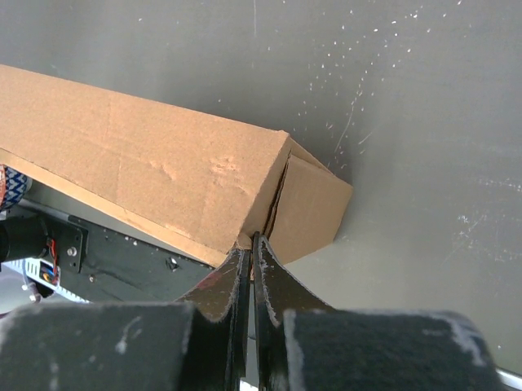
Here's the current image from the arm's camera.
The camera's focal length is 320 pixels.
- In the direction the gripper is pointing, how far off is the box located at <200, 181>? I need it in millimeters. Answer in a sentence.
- To be level with the box located at <200, 181>, the gripper must still advance 18 millimeters.
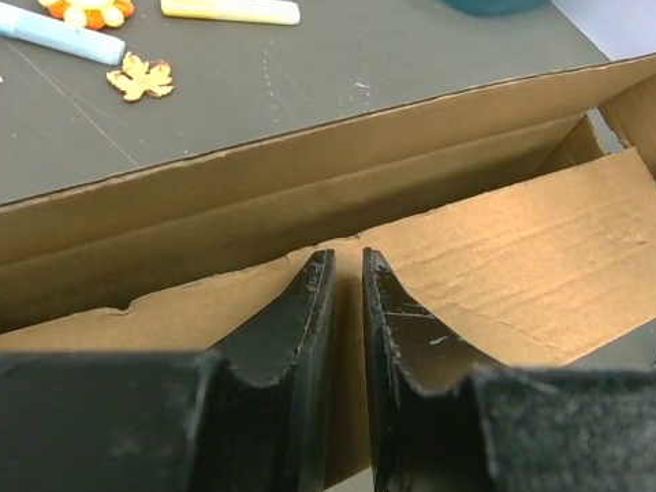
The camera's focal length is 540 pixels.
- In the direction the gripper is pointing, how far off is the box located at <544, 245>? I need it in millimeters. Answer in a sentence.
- To be level with the box located at <544, 245>, the gripper must still advance 24 millimeters.
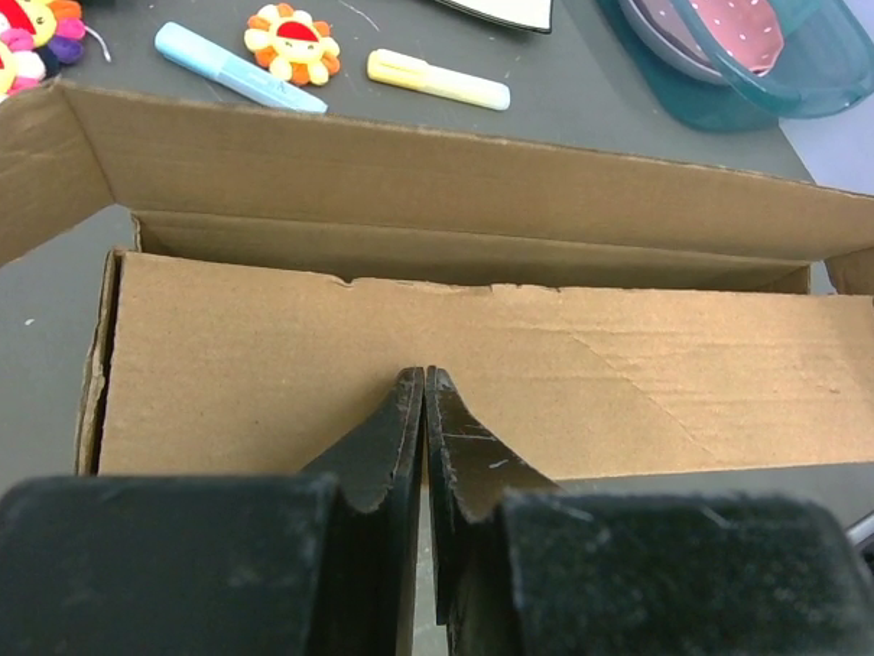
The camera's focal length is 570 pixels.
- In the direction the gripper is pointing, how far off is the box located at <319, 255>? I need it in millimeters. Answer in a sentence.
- To be level with the box located at <319, 255>, the gripper must still advance 46 millimeters.
